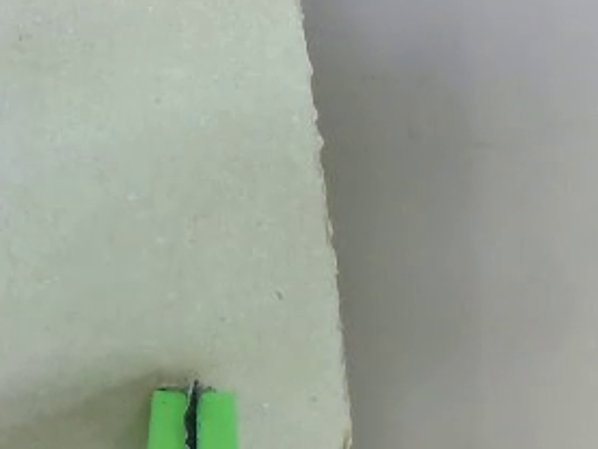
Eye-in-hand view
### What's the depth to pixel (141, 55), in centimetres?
12.6 centimetres

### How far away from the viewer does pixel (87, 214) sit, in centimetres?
13.1 centimetres

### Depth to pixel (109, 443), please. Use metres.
0.142 metres

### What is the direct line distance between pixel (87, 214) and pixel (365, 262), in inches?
4.6 inches

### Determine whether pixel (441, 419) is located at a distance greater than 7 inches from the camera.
yep

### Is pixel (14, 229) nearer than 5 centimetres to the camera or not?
nope

